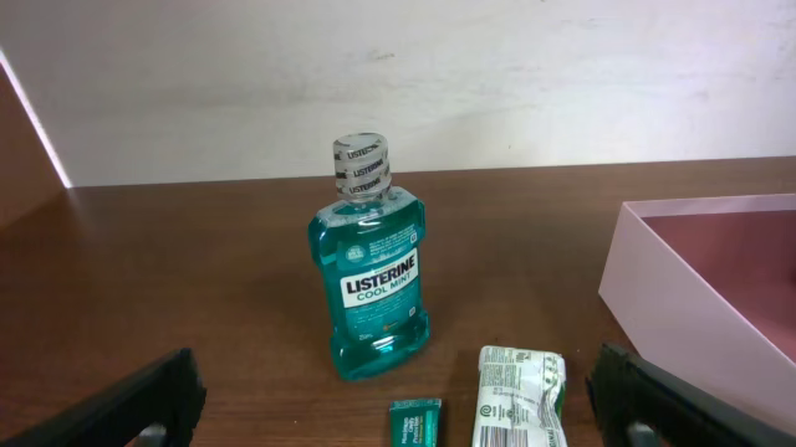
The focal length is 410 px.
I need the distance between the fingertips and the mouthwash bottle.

Looks like 0.147 metres.

